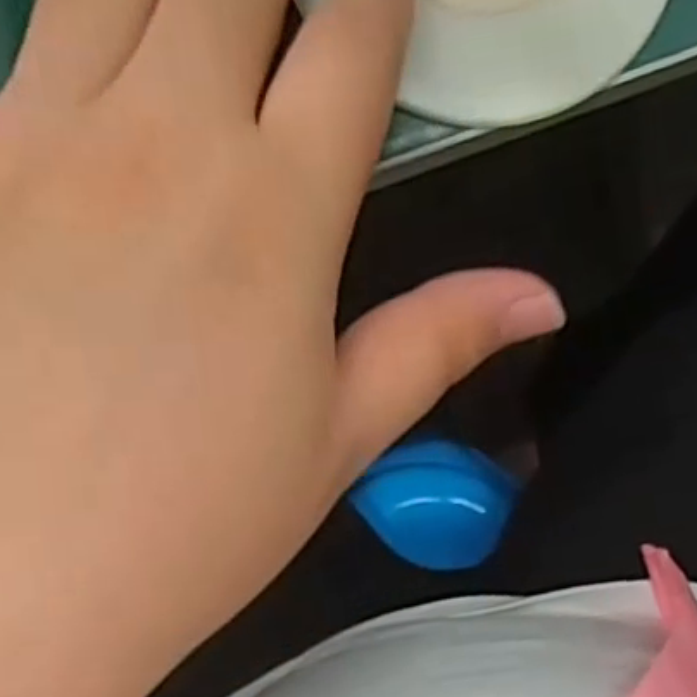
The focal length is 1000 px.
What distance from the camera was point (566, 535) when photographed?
43.8 cm

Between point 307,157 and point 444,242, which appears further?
point 444,242

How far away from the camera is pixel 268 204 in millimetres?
173

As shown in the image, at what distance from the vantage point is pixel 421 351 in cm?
19.6

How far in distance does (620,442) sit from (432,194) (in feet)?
1.100

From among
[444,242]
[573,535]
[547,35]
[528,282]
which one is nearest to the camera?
[528,282]

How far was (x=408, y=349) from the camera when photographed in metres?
0.195

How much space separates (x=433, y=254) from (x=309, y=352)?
1.910 feet

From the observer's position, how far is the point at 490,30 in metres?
0.228

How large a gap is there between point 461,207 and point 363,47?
22.46 inches

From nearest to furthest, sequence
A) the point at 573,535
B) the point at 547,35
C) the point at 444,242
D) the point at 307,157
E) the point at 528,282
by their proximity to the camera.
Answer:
1. the point at 307,157
2. the point at 528,282
3. the point at 547,35
4. the point at 573,535
5. the point at 444,242

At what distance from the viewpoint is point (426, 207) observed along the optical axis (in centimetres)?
74.7

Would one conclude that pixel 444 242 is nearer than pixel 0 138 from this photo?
No

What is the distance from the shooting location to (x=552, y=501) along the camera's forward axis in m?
0.462

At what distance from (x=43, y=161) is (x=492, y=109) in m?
0.101

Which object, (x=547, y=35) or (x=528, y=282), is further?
(x=547, y=35)

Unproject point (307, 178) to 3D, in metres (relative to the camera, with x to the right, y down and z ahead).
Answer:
(-0.006, -0.028, 0.176)

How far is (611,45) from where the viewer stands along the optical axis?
0.227 metres

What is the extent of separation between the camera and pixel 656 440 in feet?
1.422

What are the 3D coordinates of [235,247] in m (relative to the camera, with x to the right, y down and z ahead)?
(-0.018, -0.016, 0.170)

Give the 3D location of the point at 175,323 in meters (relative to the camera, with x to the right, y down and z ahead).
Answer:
(-0.027, -0.003, 0.165)

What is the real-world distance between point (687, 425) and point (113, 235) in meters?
0.322
